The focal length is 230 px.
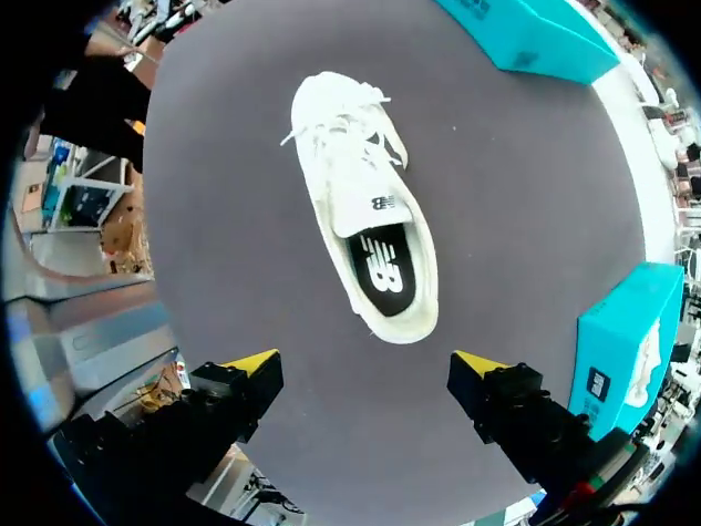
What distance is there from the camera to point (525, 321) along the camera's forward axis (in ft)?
0.790

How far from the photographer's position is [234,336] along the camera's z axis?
28.6 centimetres

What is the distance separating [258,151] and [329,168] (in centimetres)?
15.8

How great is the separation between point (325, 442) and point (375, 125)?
424mm

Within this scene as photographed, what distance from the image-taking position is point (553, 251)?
229 mm

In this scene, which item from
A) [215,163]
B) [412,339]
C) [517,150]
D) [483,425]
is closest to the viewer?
[483,425]

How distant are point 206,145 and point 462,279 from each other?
0.403 m

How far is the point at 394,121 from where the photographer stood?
0.242m

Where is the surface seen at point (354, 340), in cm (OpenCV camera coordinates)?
(0.5, 9.2, 26.7)

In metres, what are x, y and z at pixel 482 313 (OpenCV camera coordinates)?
(0.160, 0.062, 0.248)

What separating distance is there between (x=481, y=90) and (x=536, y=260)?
0.822 feet

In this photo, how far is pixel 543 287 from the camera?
0.234 meters

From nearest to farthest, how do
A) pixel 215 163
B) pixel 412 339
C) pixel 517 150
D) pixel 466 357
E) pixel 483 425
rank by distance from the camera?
pixel 483 425
pixel 466 357
pixel 412 339
pixel 517 150
pixel 215 163

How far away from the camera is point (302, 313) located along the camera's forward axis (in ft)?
0.893

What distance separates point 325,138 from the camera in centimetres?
17.7

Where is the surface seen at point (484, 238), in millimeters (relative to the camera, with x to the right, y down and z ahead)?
(157, -30, 241)

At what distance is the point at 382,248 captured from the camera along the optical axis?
0.741 ft

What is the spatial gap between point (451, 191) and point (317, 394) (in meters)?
0.311

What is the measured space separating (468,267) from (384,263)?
0.347 ft

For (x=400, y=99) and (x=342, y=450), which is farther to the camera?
(x=342, y=450)

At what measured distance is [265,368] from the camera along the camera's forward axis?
0.096 metres

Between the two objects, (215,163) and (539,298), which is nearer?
(539,298)

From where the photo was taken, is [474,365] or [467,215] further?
[467,215]
